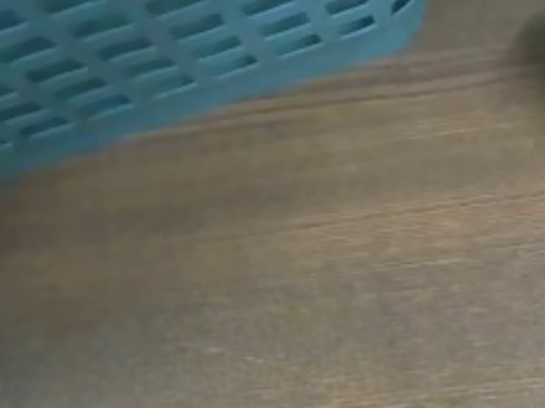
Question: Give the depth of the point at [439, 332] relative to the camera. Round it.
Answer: I'd estimate 39 centimeters.

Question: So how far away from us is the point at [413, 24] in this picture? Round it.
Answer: 44 centimeters from the camera.

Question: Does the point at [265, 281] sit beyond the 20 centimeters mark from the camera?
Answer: yes

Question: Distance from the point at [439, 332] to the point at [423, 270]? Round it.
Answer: approx 4 centimeters

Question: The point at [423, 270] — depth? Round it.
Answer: Looks like 40 centimeters.

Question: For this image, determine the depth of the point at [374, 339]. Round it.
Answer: About 40 centimeters.

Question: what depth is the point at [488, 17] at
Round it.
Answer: 44 centimeters or so.

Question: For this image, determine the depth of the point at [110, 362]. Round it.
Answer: Around 45 centimeters.

